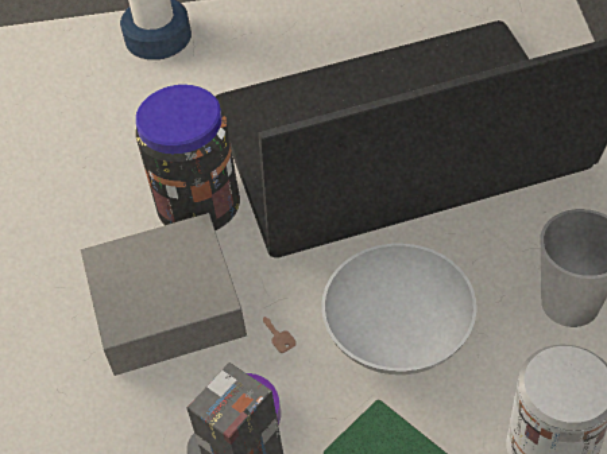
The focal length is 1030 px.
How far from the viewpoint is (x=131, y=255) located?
962mm

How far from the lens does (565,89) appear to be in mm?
889

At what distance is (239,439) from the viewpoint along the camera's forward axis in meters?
0.700

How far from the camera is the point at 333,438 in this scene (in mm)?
880

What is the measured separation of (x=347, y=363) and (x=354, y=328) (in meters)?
0.034

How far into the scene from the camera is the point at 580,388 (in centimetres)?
77.1

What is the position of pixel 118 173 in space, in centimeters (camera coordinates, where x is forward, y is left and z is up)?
(109.0, 19.5, 5.7)

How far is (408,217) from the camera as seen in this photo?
1015 mm

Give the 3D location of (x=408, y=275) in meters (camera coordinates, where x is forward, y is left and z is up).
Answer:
(0.963, -0.097, -0.045)

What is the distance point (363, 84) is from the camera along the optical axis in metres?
1.131

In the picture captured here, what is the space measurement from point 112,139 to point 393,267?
14.02 inches

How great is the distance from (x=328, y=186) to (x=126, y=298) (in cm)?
20.9

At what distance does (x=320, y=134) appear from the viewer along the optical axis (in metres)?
0.828
